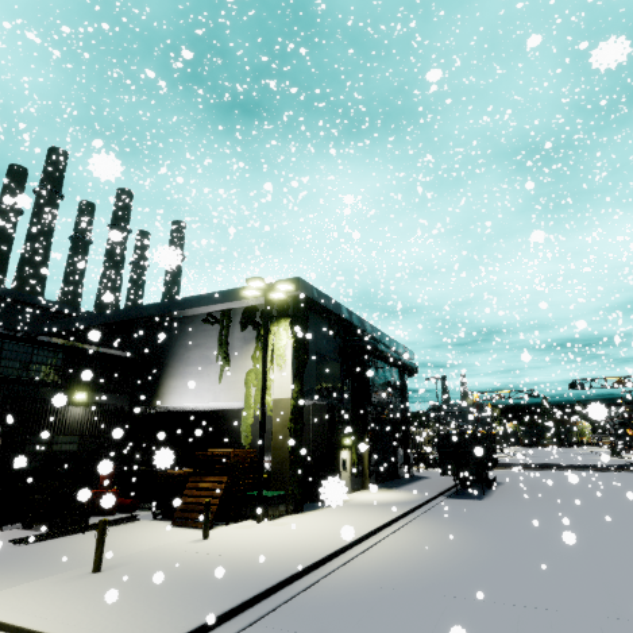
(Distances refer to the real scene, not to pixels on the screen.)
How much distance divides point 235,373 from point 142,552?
10319 millimetres

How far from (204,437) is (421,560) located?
1756 cm

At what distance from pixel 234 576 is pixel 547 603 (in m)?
6.96

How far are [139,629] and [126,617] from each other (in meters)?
0.74

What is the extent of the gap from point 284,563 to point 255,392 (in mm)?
10629

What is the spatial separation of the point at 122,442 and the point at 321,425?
10.4 metres

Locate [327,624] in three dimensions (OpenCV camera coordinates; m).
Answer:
(0.22, 5.86, 8.53)

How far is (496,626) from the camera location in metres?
8.23

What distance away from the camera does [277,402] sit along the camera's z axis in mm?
20489

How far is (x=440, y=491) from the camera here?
2609cm

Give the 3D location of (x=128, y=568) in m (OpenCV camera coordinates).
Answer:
(-4.76, 6.42, 11.49)

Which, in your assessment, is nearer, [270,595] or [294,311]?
[270,595]

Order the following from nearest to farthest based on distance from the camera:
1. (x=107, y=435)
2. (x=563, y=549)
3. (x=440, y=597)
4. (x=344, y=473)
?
(x=440, y=597) < (x=563, y=549) < (x=107, y=435) < (x=344, y=473)

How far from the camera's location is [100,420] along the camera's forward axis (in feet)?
72.7

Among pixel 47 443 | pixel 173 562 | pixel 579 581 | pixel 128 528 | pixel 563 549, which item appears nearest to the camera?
pixel 579 581

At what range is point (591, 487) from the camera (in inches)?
1162

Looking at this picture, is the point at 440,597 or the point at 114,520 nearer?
the point at 440,597

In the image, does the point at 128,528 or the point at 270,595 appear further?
the point at 128,528

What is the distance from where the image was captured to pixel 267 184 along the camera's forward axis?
639 cm

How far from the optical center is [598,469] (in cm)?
4339

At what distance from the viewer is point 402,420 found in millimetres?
37520

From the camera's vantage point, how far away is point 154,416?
2969 cm

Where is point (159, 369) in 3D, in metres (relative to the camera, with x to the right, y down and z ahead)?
(-8.88, 2.97, 25.05)
